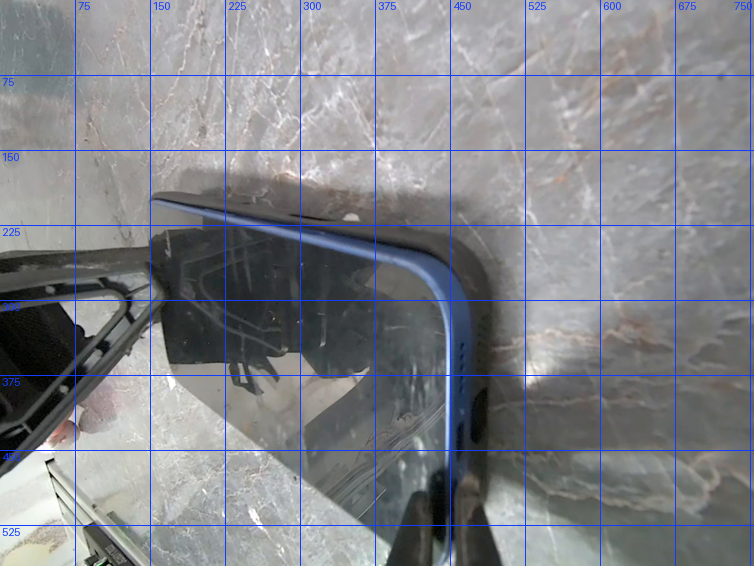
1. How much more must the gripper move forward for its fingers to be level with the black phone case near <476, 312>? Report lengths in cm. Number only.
2.2
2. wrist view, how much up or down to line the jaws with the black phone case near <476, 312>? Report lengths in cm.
up 3.5
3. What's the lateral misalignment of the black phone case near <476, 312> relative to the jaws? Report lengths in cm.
right 0.9
